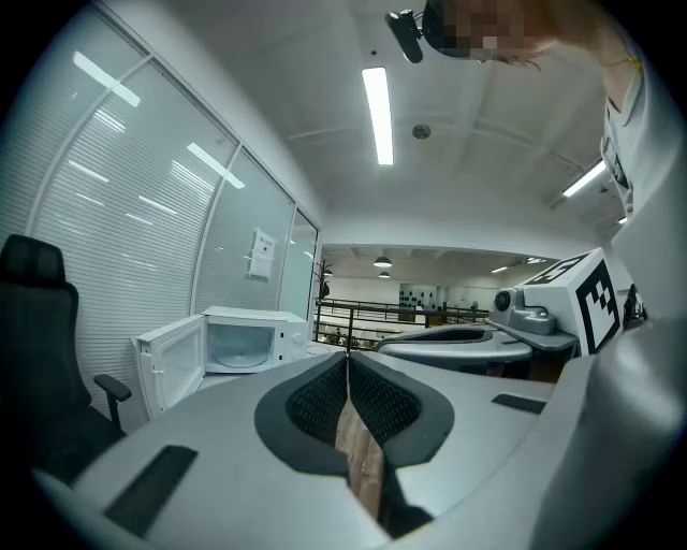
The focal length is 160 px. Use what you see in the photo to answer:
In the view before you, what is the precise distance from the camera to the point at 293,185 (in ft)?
6.506

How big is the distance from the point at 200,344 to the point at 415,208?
3142 millimetres

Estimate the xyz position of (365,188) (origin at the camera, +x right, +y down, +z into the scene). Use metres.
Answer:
(0.394, -1.653, 2.946)

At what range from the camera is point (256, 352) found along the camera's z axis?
0.705 meters

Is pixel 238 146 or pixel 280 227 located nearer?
pixel 238 146

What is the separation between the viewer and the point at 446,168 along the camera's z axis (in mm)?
2270

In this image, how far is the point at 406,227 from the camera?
262.4cm

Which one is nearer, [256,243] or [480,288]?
[256,243]

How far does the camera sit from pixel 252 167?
51.27 inches

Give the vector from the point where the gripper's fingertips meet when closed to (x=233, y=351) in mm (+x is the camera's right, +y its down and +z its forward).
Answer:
(-547, 327, 536)

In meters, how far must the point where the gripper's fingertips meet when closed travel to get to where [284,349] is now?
0.652

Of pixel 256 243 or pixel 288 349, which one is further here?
pixel 256 243

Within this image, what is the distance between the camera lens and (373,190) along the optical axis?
289.9 cm

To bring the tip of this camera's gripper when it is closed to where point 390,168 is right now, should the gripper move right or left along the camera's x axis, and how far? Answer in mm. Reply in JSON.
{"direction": "right", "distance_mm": 779}

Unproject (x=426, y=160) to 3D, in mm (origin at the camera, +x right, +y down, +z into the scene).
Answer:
(1362, -1886, 2231)

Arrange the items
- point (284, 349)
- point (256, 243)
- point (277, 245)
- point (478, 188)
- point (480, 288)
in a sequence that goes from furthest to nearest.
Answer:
1. point (480, 288)
2. point (478, 188)
3. point (277, 245)
4. point (256, 243)
5. point (284, 349)

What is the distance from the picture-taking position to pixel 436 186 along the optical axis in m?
2.606

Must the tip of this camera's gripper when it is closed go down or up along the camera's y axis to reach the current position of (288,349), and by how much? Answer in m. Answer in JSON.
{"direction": "down", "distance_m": 0.277}

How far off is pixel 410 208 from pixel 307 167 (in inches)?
74.00

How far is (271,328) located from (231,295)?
0.863 m

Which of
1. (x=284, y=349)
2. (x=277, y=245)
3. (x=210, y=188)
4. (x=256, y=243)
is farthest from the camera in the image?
(x=277, y=245)

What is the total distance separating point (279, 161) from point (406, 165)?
6.778 ft

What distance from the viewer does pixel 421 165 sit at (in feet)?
7.731

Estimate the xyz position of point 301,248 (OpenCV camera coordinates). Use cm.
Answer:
(-67.4, -37.1, 240.5)

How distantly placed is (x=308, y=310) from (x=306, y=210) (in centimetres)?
164.4

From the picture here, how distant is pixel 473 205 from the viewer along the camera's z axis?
7.735ft

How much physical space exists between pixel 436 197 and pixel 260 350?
10.848ft
